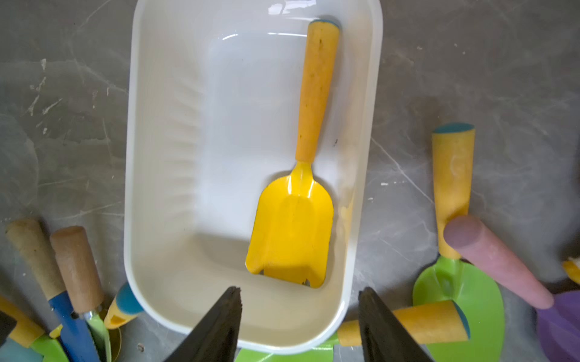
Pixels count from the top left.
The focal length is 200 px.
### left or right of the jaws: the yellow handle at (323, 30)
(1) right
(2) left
(1)

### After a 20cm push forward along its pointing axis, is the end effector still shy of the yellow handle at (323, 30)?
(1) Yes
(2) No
(2)

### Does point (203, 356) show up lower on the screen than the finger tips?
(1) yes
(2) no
(1)

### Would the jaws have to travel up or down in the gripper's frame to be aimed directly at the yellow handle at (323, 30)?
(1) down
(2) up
(2)

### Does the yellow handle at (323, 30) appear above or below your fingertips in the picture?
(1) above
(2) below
(1)

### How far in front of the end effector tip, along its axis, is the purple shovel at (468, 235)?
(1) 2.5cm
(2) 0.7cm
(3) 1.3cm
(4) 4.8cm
(4)

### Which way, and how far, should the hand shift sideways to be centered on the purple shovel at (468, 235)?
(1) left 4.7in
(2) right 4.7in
(2)

